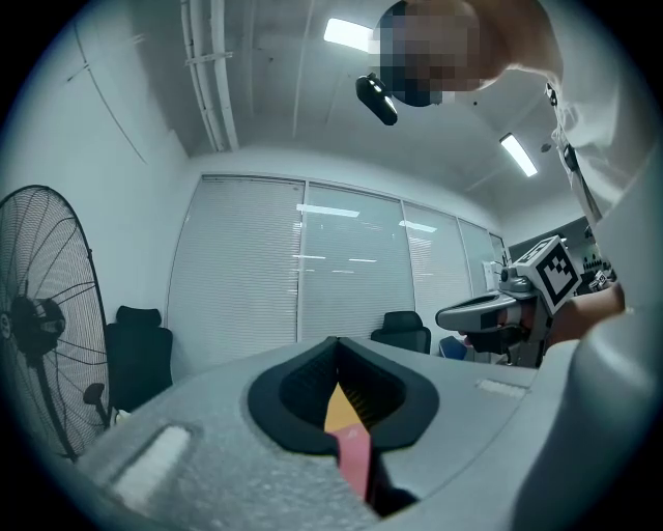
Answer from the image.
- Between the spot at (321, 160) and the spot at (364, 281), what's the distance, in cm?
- Approx. 137.6 cm
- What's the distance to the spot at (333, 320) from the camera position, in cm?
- Approx. 119.6 cm
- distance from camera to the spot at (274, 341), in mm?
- Approx. 1052 mm
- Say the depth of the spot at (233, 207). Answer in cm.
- Approx. 121.1 cm
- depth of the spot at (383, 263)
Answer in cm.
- Approx. 143.0 cm
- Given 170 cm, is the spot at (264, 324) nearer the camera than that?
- Yes
